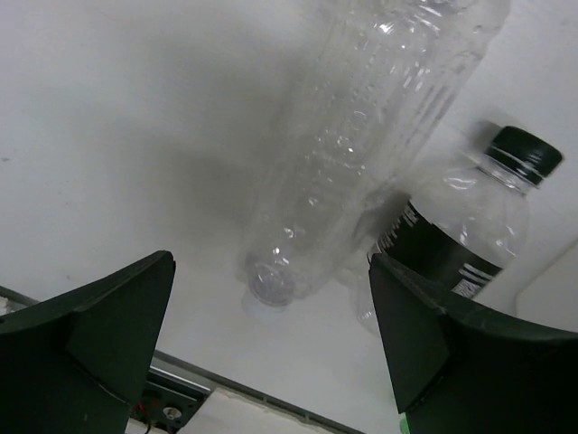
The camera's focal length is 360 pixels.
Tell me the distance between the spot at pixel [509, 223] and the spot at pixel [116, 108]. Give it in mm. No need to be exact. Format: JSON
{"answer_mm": 230}
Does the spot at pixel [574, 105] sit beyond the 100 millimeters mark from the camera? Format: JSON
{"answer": true}
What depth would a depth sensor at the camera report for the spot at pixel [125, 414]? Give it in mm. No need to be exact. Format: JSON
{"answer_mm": 108}
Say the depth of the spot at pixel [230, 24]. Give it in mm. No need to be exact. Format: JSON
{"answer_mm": 181}
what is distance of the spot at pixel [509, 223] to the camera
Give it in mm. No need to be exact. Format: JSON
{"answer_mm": 181}
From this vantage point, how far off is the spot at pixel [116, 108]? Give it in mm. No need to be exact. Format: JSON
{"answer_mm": 211}
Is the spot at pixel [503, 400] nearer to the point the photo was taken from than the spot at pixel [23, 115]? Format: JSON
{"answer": true}
